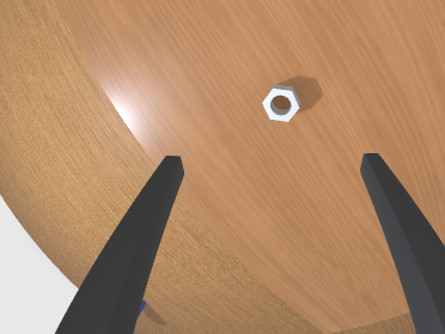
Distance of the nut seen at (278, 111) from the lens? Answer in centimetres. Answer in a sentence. Seen from the camera, the nut seen at (278, 111) lies at a depth of 20.6 cm.
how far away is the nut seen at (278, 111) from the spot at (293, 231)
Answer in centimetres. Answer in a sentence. The distance from the spot at (293, 231) to the nut seen at (278, 111) is 14.1 cm.
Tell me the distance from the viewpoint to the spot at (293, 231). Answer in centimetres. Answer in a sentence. Along the camera's viewing axis, the spot at (293, 231) is 27.8 cm out.
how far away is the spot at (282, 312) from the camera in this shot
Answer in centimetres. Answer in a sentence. In camera coordinates, the spot at (282, 312) has a depth of 198.9 cm.
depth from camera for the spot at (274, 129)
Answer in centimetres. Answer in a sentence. The distance between the lens and the spot at (274, 129) is 22.3 cm.
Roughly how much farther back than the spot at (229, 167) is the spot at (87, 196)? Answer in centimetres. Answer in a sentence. The distance from the camera to the spot at (87, 196) minus the distance to the spot at (229, 167) comes out to 172.3 cm.
